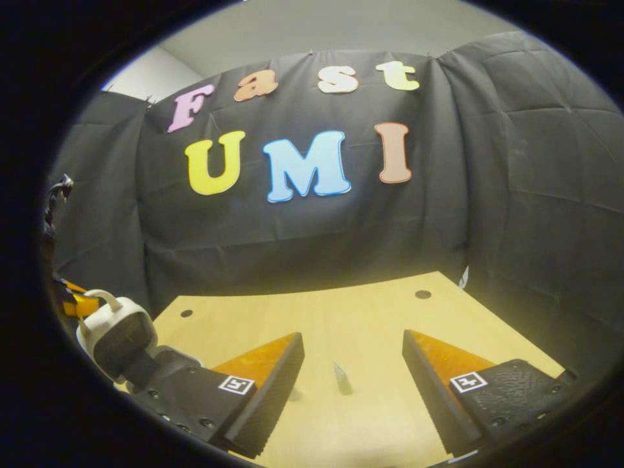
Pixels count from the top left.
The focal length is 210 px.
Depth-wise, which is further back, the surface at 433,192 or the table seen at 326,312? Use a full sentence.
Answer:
Measured from the camera, the farther of the surface at 433,192 and the table seen at 326,312 is the surface at 433,192.
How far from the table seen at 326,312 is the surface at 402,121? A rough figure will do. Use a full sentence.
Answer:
Between the surface at 402,121 and the table seen at 326,312, the distance is 101 centimeters.
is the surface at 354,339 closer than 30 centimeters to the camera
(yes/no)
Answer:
No
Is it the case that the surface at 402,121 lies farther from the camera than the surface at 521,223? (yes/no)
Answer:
Yes
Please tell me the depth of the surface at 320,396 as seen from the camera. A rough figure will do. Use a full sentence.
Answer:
Relative to the camera, the surface at 320,396 sits at a depth of 27 centimeters.
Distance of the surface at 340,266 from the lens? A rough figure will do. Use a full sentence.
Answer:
The distance between the lens and the surface at 340,266 is 88 centimeters.
